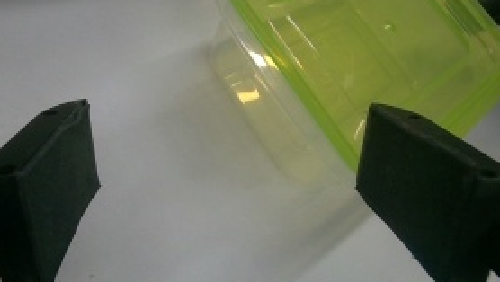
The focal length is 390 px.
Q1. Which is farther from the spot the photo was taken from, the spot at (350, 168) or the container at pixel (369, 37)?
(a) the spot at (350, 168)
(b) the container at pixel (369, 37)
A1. (b) the container at pixel (369, 37)

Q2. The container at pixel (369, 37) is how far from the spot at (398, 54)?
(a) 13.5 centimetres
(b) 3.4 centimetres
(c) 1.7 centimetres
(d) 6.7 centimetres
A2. (c) 1.7 centimetres

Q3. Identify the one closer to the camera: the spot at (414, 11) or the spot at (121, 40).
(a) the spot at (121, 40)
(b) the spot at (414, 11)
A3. (a) the spot at (121, 40)

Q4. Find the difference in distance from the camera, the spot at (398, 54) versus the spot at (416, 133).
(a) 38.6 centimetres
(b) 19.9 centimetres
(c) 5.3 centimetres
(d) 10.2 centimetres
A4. (d) 10.2 centimetres

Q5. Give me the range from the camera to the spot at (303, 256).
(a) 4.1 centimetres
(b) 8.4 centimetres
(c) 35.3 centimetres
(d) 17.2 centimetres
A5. (d) 17.2 centimetres

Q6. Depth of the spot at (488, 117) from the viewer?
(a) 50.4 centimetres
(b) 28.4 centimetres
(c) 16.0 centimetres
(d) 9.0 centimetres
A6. (b) 28.4 centimetres

